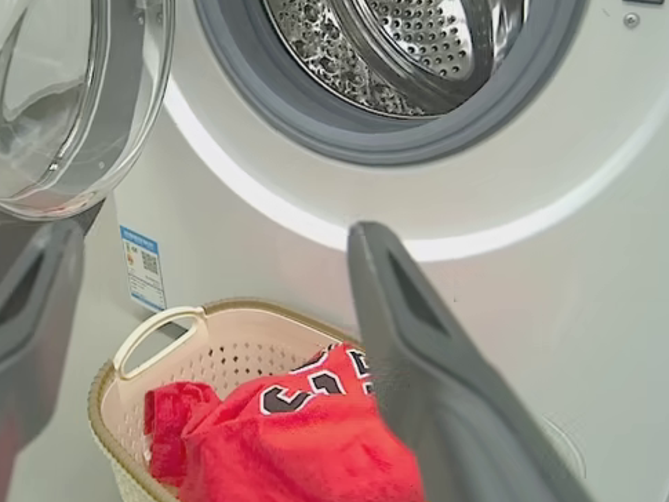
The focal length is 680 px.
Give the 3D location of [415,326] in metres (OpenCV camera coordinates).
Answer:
(0.009, 0.009, 0.088)

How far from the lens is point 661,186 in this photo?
459 millimetres

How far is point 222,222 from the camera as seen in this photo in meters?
0.668

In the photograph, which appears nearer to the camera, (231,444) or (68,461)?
(231,444)

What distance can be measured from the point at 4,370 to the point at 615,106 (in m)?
0.457

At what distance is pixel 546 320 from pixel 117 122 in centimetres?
34.2

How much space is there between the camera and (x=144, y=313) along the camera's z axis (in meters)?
0.858

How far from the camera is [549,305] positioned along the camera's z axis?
53.4cm

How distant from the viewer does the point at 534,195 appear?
0.519 m

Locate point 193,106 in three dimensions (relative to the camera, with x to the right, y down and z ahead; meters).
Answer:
(-0.133, -0.137, 0.629)

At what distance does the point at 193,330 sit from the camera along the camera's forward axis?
25.50 inches

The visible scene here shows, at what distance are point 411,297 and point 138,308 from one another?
825mm

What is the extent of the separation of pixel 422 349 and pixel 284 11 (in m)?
0.555

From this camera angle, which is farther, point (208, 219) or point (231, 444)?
point (208, 219)

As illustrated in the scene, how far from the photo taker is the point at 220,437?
1.624 ft

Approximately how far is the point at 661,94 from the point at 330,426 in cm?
29.9

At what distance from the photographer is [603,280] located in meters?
0.505

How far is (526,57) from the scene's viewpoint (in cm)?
48.0

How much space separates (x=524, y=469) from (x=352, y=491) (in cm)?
44.2

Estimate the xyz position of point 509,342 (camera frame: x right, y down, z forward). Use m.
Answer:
(0.130, 0.070, 0.565)
